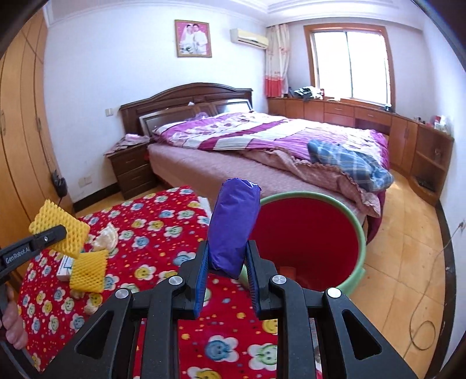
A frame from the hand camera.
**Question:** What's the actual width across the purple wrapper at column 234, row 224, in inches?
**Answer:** 1.1 in.

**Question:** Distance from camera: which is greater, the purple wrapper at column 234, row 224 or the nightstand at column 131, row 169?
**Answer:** The nightstand.

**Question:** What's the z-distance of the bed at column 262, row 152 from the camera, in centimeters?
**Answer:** 87.8 cm.

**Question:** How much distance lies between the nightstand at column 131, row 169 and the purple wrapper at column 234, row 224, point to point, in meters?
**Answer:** 1.837 m.

